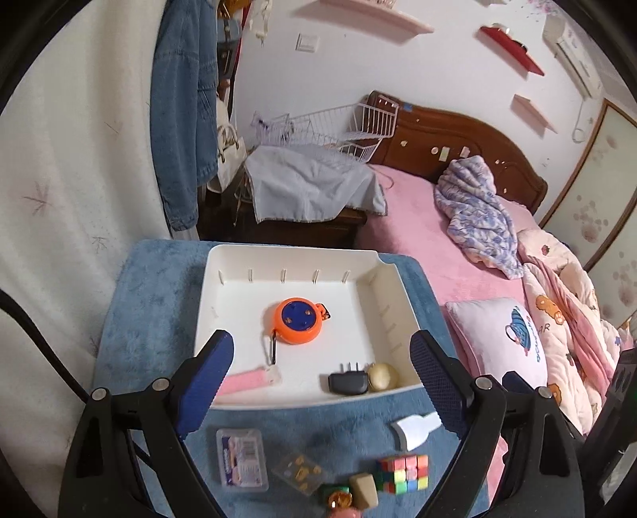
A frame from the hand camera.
Find the orange reel. Give the pixel, then the depth in millimetres.
=> (297, 321), 365 millimetres
Quick sanity check: point (205, 238) more than 2000 millimetres out from the camera?
=> No
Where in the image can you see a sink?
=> Can't see any sink
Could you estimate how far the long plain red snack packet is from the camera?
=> No long plain red snack packet visible
What's the camera's distance to the pink stick?
=> 301 millimetres
